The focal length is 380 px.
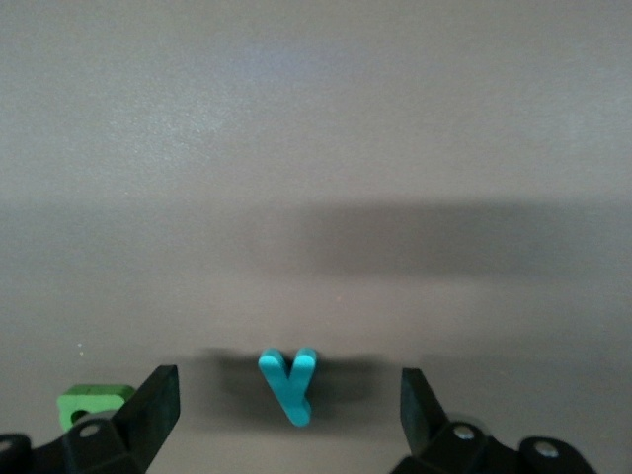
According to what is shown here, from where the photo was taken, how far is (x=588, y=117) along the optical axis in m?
0.14

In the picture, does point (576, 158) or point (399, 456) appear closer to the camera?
point (576, 158)

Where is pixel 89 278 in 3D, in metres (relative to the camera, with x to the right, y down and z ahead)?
(-0.101, 0.018, 0.167)

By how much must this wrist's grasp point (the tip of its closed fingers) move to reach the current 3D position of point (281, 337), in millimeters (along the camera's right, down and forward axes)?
(-5, -17, 1)

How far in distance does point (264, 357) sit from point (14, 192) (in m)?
0.13

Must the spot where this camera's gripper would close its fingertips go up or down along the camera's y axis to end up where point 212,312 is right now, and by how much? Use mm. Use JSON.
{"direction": "up", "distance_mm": 28}

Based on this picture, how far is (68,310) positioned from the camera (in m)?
0.17

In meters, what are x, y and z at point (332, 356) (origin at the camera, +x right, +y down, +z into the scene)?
(0.006, 0.051, 0.164)

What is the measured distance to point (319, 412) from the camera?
0.553 ft

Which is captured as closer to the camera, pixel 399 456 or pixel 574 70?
pixel 574 70

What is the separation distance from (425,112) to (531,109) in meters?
0.04

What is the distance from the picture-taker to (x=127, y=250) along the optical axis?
16.4 cm

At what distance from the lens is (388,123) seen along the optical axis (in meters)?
0.15

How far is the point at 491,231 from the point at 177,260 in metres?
0.13

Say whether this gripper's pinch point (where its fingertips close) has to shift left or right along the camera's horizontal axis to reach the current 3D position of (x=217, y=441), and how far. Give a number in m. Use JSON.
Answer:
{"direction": "left", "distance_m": 0.036}

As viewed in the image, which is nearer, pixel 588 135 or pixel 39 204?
pixel 588 135

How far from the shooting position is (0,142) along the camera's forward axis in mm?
162

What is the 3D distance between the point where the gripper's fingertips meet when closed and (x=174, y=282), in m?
0.07

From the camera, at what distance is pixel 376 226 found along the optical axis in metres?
0.15

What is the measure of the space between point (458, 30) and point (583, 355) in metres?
0.14

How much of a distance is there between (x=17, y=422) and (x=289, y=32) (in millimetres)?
217

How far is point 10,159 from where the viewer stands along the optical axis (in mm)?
162

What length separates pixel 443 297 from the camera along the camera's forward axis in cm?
15.6

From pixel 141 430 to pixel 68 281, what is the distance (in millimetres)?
86

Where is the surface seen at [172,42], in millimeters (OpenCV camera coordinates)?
(-58, -77, 150)
